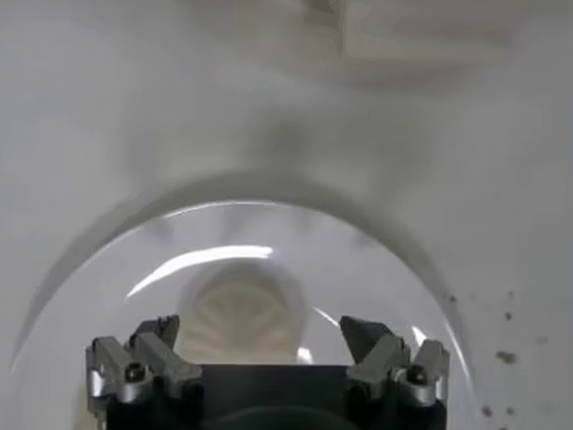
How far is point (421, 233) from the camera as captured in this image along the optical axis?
0.329 metres

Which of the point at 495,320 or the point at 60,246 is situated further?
the point at 495,320

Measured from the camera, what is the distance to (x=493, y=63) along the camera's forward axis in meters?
0.352

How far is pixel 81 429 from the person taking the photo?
266 millimetres

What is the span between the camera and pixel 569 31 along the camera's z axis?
0.365m

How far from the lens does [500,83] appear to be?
35.1 centimetres

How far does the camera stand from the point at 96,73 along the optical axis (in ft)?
0.979

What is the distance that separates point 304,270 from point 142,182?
13.1cm

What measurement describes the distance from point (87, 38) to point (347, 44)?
0.194 metres

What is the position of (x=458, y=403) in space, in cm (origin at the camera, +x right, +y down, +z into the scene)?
(11.5, 12.7, 29.6)

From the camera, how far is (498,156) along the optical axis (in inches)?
13.60

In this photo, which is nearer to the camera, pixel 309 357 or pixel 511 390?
pixel 309 357

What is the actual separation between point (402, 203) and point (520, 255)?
0.100 m

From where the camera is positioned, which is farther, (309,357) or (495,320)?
(495,320)

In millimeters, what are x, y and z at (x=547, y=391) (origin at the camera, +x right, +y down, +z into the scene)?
(194, 133, 336)

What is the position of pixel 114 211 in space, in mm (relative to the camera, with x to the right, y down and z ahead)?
(-122, -3, 292)

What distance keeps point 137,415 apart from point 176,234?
6.19 inches

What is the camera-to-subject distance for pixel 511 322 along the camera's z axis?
33.6 cm

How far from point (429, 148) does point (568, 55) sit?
0.460 ft

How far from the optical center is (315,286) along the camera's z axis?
0.299 metres

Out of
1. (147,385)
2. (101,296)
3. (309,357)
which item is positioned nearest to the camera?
(147,385)

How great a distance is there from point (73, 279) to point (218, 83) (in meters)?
0.172

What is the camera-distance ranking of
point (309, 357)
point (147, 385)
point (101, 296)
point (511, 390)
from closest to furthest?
point (147, 385) → point (101, 296) → point (309, 357) → point (511, 390)
